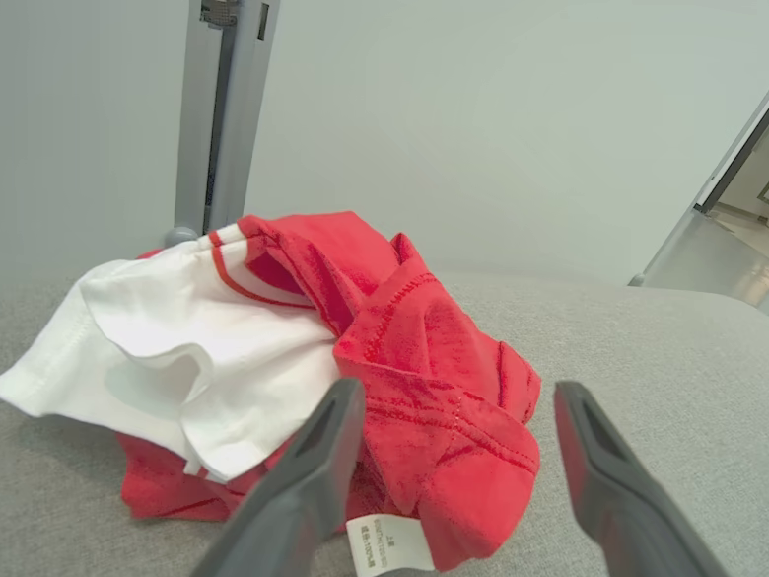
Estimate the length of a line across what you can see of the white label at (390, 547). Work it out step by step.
Actual size: about 2.2 cm
Edges: (386, 514), (393, 570)
Size in pixels = sqrt((393 - 386)^2 + (570 - 514)^2) = 56 px
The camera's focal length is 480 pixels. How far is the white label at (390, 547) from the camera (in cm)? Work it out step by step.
Distance from the camera = focal length * actual size / size in pixels = 480 * 2.2 / 56 = 18.9 cm
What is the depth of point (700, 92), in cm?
84.0
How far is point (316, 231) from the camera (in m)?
0.210
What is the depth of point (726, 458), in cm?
38.7
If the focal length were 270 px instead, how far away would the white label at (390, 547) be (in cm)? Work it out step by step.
Distance from the camera = focal length * actual size / size in pixels = 270 * 2.2 / 56 = 10.6 cm
